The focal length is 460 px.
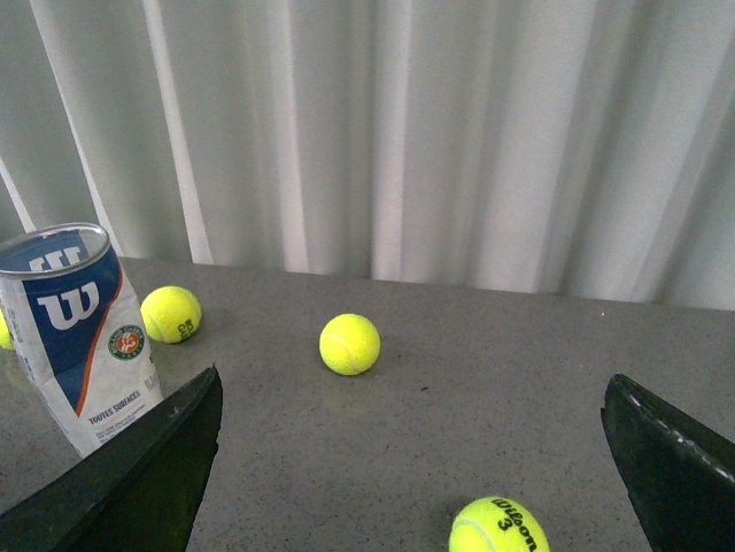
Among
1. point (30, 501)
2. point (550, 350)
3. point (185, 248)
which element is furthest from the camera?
point (185, 248)

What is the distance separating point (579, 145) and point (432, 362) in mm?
342

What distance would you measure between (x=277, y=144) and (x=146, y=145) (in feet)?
0.698

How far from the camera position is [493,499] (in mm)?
333

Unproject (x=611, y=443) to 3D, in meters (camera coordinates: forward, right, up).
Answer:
(0.096, 0.052, -0.034)

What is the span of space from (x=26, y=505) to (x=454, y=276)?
2.299ft

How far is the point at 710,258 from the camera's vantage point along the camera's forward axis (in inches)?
25.51

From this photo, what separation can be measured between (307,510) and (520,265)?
1.520ft

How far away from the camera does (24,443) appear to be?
17.08 inches

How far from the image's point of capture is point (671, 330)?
2.031 ft

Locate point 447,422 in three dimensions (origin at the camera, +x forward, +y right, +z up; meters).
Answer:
(0.466, 0.081, -0.144)

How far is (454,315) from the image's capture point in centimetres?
64.0

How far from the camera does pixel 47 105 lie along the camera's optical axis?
651 millimetres

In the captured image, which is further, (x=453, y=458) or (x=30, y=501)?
(x=453, y=458)

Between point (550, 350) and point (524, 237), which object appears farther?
point (524, 237)

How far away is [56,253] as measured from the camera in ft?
1.007

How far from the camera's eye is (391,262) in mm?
707
